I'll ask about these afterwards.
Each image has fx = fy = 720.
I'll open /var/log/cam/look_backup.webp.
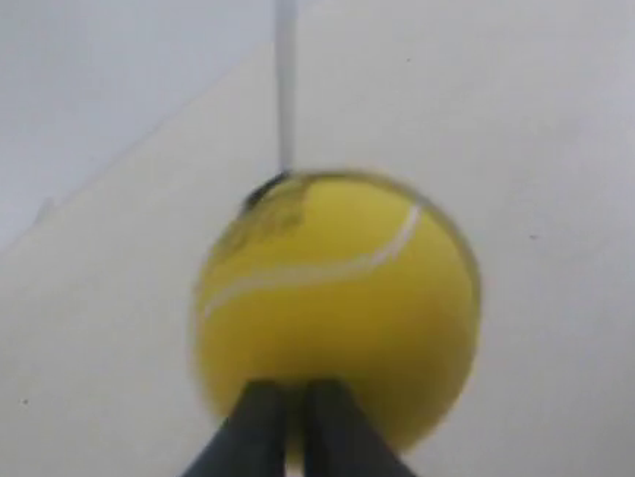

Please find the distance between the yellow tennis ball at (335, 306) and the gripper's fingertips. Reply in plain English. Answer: From the end effector fingertips to the yellow tennis ball at (335, 306) it is 0.031m.
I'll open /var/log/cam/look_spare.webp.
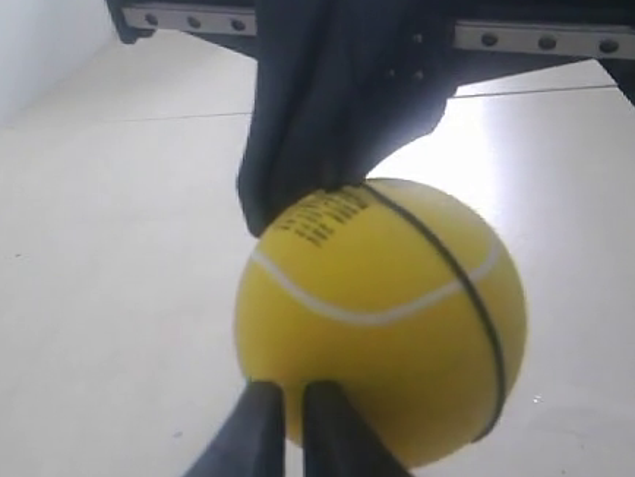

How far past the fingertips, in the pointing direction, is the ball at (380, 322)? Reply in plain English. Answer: The forward offset of the ball at (380, 322) from the gripper's fingertips along the gripper's pointing direction is 0.017m.
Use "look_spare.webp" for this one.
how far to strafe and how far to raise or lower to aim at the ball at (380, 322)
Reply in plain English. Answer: To aim the arm at the ball at (380, 322), jog it 0.014m to the right and 0.017m up.
